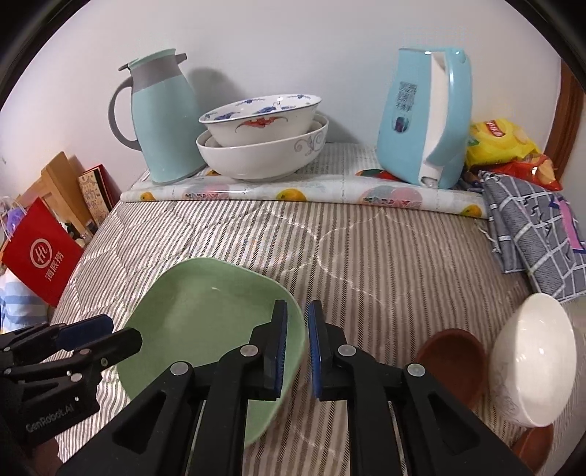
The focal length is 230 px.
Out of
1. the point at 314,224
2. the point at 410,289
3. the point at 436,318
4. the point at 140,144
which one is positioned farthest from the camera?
the point at 140,144

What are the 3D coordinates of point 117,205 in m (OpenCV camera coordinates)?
(-0.361, -0.088, 0.339)

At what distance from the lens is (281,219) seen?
27.0 cm

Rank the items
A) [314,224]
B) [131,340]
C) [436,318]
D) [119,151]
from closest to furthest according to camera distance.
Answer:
[131,340]
[436,318]
[314,224]
[119,151]

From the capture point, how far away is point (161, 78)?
22.7 cm

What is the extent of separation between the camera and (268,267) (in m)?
0.226

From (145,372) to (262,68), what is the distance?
0.467 meters

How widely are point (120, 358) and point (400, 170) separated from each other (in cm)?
36.8

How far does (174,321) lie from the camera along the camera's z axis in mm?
179

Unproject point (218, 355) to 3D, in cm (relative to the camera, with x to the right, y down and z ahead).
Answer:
(-6.4, 8.6, 16.1)

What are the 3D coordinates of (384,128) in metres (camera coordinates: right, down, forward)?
(0.127, -0.179, 0.281)

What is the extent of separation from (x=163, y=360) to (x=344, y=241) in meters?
0.217

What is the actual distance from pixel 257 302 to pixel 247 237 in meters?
0.095

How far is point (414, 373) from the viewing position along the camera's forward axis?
61 millimetres

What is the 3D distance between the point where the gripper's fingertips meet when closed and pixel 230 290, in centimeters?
8.6

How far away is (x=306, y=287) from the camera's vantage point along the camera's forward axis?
20.9 centimetres

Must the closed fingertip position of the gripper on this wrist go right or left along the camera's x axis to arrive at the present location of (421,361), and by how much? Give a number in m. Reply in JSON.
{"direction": "right", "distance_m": 0.089}

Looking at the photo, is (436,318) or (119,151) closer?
(436,318)

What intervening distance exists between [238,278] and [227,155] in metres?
0.152

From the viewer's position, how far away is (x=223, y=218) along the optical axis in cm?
28.0

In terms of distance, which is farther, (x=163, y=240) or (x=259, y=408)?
(x=163, y=240)

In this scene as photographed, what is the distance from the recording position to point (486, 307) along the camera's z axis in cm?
17.2

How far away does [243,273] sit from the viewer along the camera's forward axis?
18.0 cm

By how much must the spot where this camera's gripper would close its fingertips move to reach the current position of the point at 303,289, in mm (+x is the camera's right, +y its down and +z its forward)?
(4, 1, 79)

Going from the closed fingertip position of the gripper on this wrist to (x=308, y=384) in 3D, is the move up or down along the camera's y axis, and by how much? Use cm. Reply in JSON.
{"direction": "down", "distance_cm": 6.9}

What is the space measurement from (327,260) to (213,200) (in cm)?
19.0

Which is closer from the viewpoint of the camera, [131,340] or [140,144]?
[131,340]
